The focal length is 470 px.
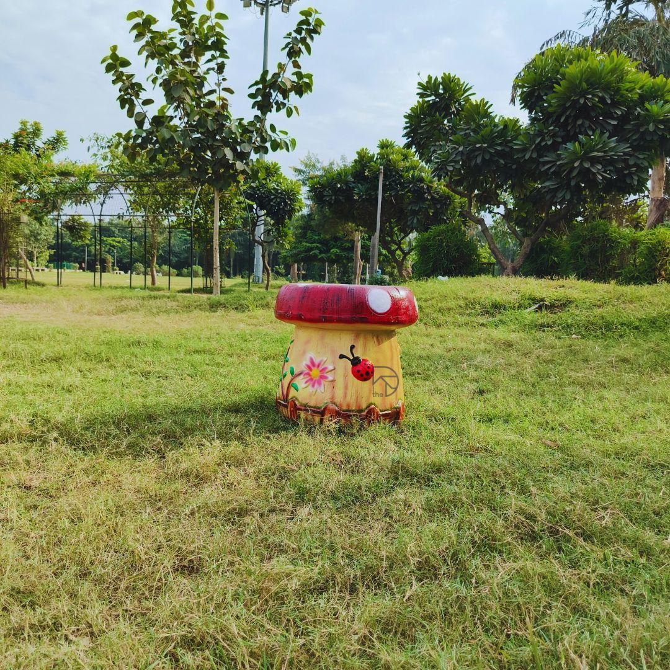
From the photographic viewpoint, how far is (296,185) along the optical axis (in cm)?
1703

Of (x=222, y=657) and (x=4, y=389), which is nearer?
(x=222, y=657)

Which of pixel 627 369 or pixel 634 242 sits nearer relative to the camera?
pixel 627 369

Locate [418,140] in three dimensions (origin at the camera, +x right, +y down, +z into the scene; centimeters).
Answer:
(237, -553, 1337)

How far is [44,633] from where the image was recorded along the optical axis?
1.14 meters

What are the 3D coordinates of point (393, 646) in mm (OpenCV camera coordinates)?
(139, 738, 1114)

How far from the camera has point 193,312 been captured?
26.8 feet

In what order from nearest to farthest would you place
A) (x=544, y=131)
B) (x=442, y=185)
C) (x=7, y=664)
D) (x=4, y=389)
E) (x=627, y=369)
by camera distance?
(x=7, y=664), (x=4, y=389), (x=627, y=369), (x=544, y=131), (x=442, y=185)

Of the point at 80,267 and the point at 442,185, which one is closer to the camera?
the point at 442,185

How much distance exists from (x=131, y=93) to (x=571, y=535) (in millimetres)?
9519

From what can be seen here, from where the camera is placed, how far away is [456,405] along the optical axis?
3061mm

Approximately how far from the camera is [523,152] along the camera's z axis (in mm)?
10391

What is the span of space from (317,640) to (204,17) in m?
9.82

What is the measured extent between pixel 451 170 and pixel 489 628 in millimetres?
11317

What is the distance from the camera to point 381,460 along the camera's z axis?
2.14 meters

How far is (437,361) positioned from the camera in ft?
14.7

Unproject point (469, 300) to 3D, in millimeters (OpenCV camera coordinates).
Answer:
(2168, -556, 7594)

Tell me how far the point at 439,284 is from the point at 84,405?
7330 mm

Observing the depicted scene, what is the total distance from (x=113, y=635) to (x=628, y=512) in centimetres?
170

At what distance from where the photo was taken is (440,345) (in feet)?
17.2

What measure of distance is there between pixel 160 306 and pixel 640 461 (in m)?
7.93

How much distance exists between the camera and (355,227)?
2016cm

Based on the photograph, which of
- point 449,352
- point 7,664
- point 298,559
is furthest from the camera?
point 449,352
